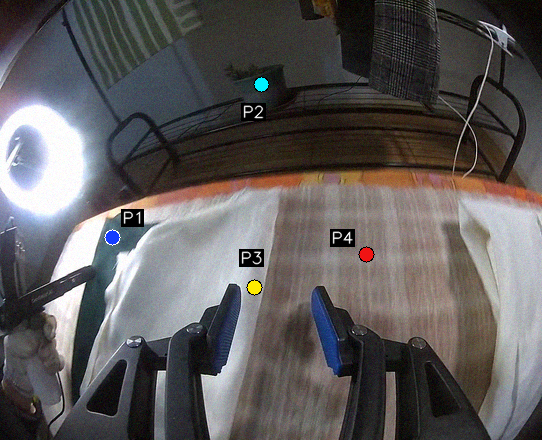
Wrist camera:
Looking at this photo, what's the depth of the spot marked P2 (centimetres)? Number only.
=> 45.4
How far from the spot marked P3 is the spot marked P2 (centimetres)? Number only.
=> 53.2
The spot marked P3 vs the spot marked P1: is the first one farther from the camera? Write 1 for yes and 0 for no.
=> 0
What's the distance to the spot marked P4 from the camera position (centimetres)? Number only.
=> 13.9
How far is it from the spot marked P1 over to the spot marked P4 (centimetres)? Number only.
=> 30.9
